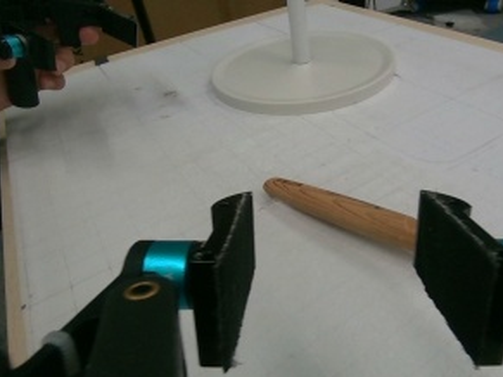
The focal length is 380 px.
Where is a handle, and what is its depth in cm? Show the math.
Position in the image: (379, 223)
Opposite edges: (336, 225), (346, 196)
Size in the image = sqrt((346 - 336)^2 + (225 - 196)^2) = 31 px
Actual size ≈ 1.9 cm
Depth = focal length * actual size / size in the image = 380 * 1.9 / 31 = 23.3 cm
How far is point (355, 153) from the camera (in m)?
0.30
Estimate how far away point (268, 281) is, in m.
0.21
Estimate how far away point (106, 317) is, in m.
0.06
